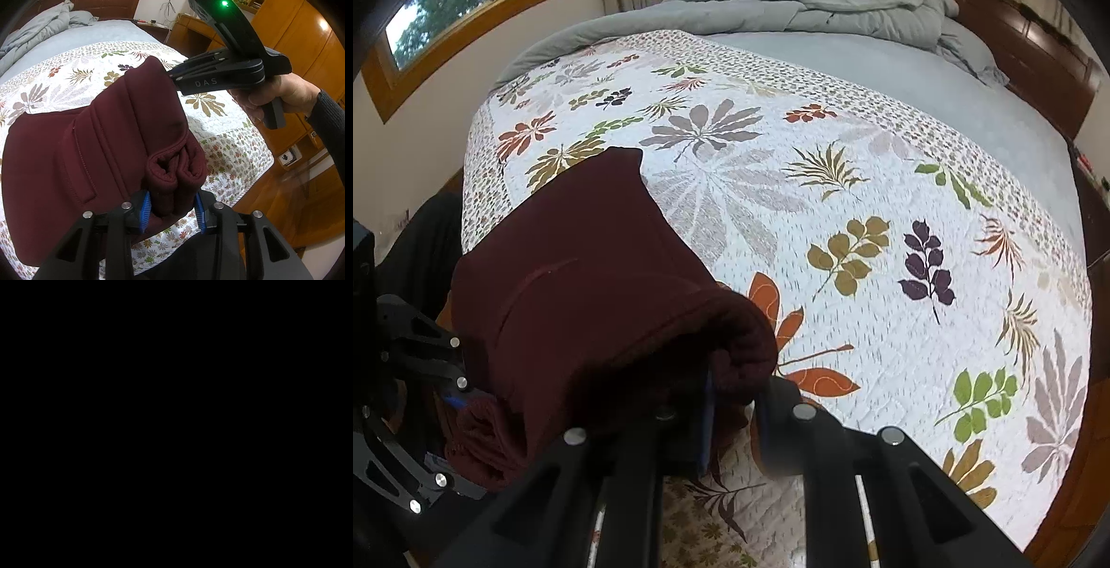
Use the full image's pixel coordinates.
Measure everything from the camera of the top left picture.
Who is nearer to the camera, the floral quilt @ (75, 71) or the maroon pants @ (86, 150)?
maroon pants
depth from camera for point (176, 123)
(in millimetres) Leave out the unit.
115
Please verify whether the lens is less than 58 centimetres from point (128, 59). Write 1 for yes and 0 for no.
1
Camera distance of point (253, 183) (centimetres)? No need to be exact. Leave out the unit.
32
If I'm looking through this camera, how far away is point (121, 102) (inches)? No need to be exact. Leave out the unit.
5
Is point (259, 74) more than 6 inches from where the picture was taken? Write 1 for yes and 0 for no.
0
